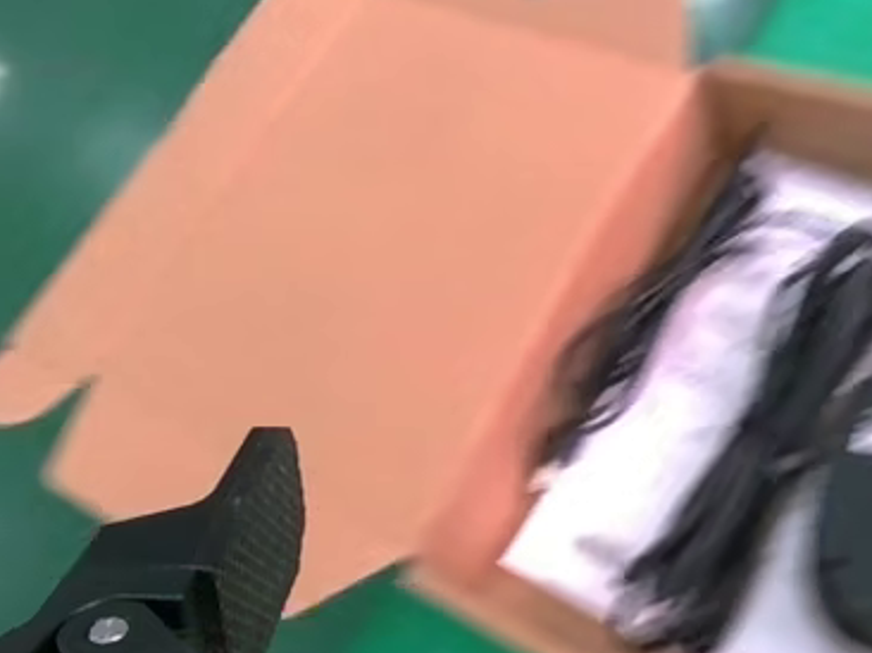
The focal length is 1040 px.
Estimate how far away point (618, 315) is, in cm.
42.9
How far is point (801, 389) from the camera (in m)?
0.388
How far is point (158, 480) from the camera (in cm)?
42.2
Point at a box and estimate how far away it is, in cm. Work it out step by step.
Location: (444, 148)
Opposite edges: (437, 602), (685, 24)
Size in the image = √((685 - 437)² + (602 - 24)²) = 629 px
Physical size ≈ 26.1 cm
Depth = focal length · physical size / size in the image = 1040 · 26.1 / 629 = 43.2 cm
